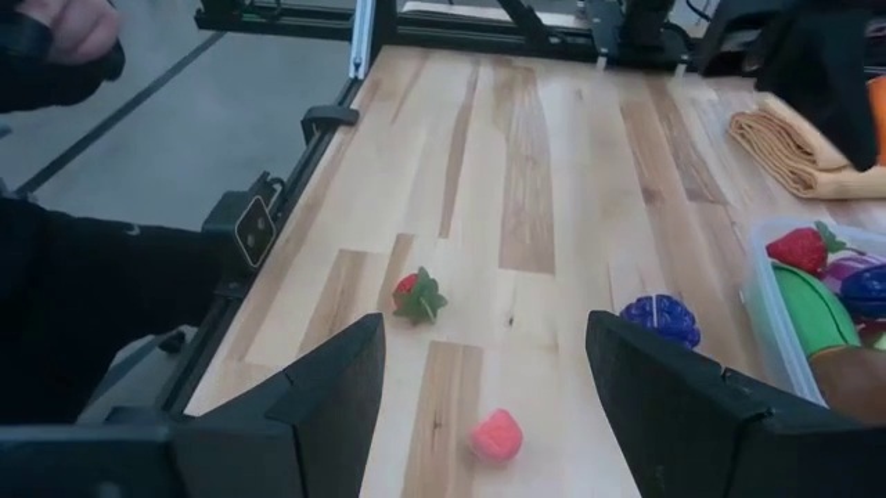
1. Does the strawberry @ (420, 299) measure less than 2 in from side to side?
Yes
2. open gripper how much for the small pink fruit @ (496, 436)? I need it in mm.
Approximately 27 mm
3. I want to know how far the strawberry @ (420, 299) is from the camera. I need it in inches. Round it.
Approximately 12 in
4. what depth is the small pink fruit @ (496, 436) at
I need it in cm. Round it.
Approximately 25 cm
